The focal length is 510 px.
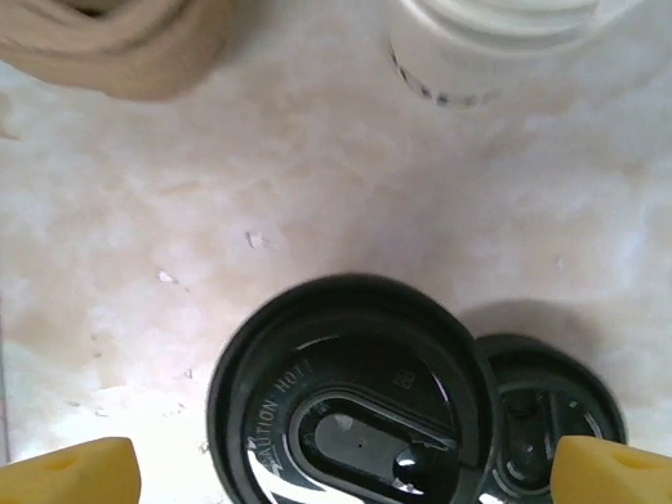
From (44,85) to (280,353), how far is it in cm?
21.8

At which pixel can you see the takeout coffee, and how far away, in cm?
[350, 414], 14.0 cm

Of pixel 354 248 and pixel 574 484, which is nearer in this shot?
pixel 574 484

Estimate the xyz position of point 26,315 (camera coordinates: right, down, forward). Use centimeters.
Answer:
(-16.4, 3.4, 26.8)

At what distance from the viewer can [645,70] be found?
9.83 inches

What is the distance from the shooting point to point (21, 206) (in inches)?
10.54

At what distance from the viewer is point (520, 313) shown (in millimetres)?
255

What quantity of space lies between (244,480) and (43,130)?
21.8 cm

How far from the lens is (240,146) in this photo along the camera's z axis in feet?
0.856

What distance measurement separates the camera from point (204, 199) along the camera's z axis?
0.262 metres

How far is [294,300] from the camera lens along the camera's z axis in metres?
0.145

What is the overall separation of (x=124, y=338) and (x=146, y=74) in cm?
14.0

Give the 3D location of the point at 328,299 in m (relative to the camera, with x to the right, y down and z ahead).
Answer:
(-0.002, 0.014, 0.144)

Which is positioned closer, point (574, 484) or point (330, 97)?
point (574, 484)

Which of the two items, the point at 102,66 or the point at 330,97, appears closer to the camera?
the point at 102,66

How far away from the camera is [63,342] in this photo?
267mm

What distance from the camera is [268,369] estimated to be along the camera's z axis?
0.140 meters
